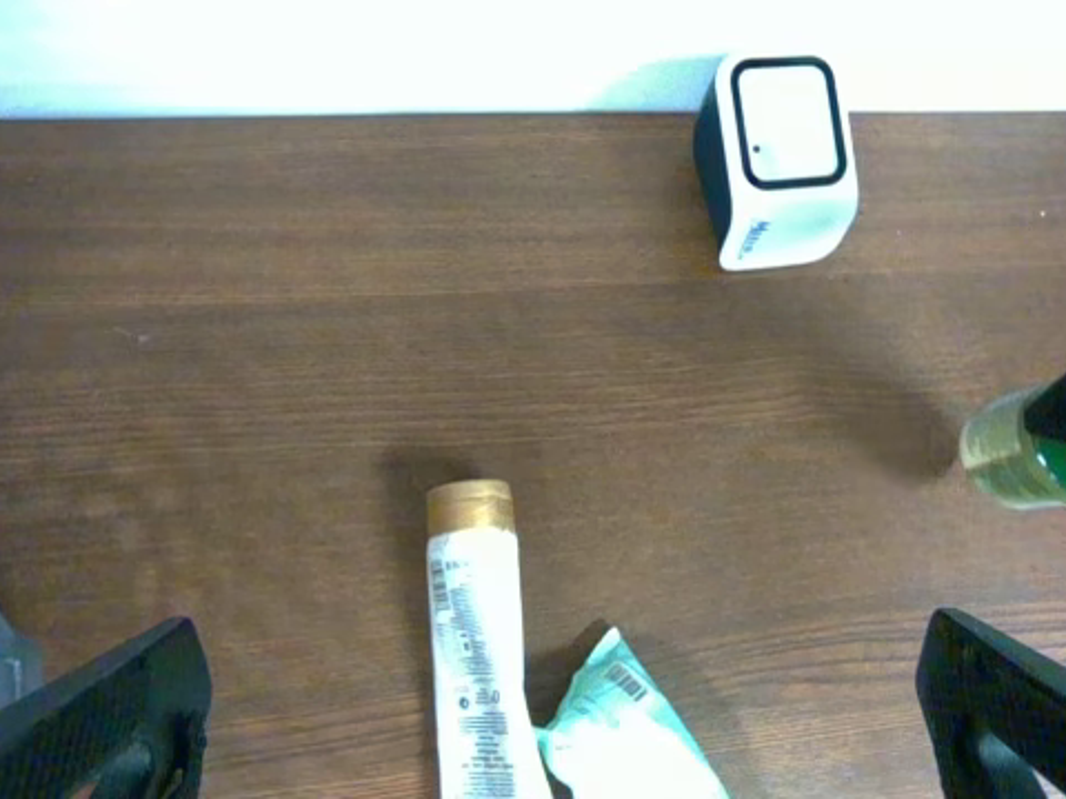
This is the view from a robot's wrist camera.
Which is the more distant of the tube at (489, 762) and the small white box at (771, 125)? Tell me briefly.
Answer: the small white box
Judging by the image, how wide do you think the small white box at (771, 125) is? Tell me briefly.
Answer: Close to 99 millimetres.
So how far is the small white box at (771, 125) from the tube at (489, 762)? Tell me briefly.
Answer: Roughly 404 millimetres.
